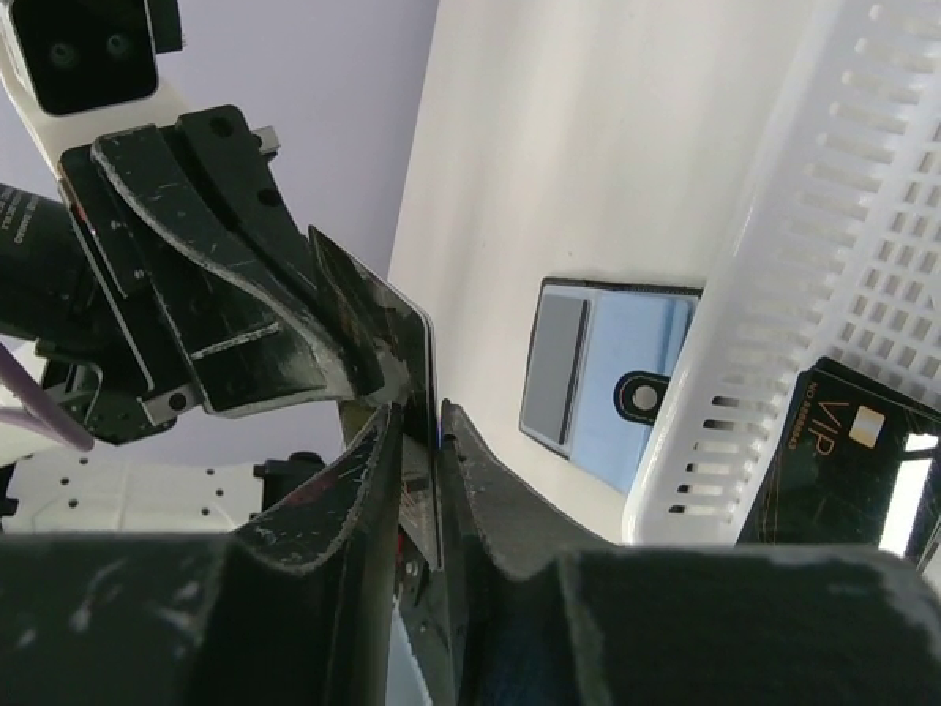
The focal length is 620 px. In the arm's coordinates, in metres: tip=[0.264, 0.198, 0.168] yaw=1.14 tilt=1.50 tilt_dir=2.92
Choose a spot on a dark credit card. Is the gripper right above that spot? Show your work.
Dark credit card: pixel (854, 469)
Where the gripper would land: (844, 471)
Error right in the image ≈ 0.004 m
Error up in the image ≈ -0.001 m
Image right, in the arm's axes = (cos(yaw), sin(yaw)) = (cos(1.14), sin(1.14)) = (0.418, 0.909)
Image up, in the arm's axes = (-sin(yaw), cos(yaw)) = (-0.909, 0.418)
Move = error right × image right + error up × image up = 0.004 × (0.418, 0.909) + (-0.001) × (-0.909, 0.418) = (0.003, 0.003) m
Goal = tip + move = (0.264, 0.198) + (0.003, 0.003) = (0.267, 0.201) m
Length of the move = √(0.003² + 0.003²) = 0.004 m
Lined up (within 0.02 m)? 0.004 < 0.02, so yes
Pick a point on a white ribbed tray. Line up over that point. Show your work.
White ribbed tray: pixel (826, 270)
Where the gripper would land: (844, 471)
Error right in the image ≈ 0.012 m, ignoring height (the point only appears left of the landing spot because of the viewpoint)
Error up in the image ≈ 0.069 m
Image right, in the arm's axes = (cos(yaw), sin(yaw)) = (cos(1.14), sin(1.14)) = (0.418, 0.909)
Image up, in the arm's axes = (-sin(yaw), cos(yaw)) = (-0.909, 0.418)
Move = error right × image right + error up × image up = 0.012 × (0.418, 0.909) + 0.069 × (-0.909, 0.418) = (-0.058, 0.040) m
Goal = tip + move = (0.264, 0.198) + (-0.058, 0.040) = (0.206, 0.238) m
Length of the move = √((-0.058)² + 0.040²) = 0.070 m
Lined up before the move (within 0.02 m)? 0.070 ≥ 0.02, so no
